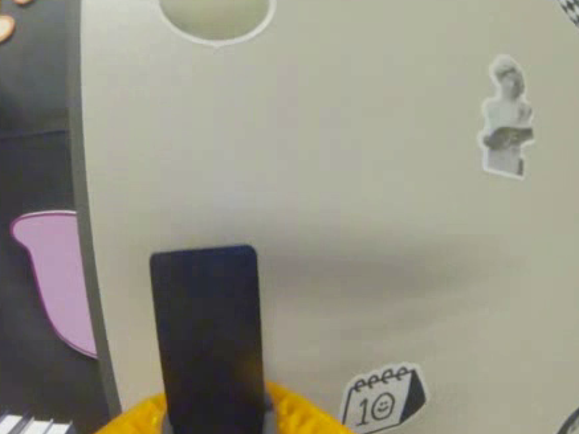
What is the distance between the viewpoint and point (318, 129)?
150mm

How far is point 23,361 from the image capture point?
22.51 inches

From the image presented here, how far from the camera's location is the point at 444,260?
16.6 cm

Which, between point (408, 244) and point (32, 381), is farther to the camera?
point (32, 381)

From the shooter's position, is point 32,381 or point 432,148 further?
point 32,381

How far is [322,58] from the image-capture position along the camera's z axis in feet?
0.488

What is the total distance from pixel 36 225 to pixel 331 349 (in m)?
0.581

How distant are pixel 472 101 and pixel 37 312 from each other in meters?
0.664

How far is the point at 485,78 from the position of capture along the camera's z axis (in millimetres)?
167

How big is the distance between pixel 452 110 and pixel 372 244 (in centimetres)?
7.0

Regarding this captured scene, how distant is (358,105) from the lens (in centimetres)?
15.3

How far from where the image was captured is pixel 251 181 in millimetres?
144

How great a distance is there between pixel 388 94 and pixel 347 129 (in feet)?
0.079

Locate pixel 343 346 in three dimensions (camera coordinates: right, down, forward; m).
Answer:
(0.021, 0.055, 0.156)

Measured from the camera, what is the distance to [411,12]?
0.515 ft

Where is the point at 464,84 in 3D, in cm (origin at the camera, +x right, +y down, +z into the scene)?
(7.5, -6.3, 16.4)

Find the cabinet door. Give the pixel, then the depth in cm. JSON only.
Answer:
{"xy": [371, 175], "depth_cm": 15.5}
